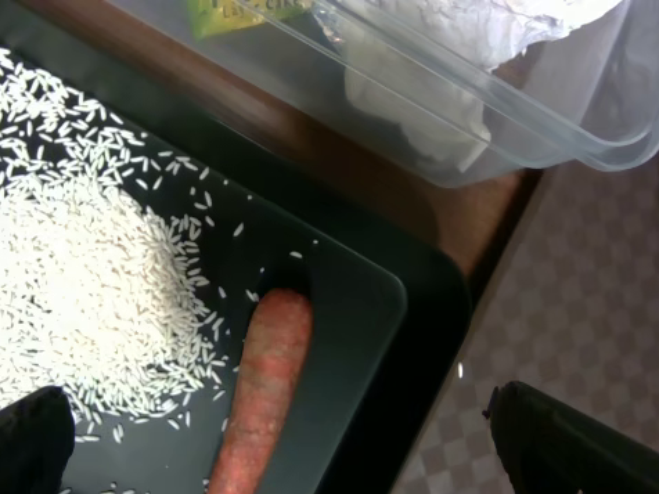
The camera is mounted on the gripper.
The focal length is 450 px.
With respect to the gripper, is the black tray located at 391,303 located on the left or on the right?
Right, that's it.
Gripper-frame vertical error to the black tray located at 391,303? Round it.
It's 2 inches down in the gripper's frame.
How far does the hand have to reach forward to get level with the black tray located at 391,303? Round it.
Roughly 5 inches ahead of the tips.
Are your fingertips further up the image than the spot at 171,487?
Yes.
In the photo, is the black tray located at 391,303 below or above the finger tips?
The black tray located at 391,303 appears above the finger tips in the photo.
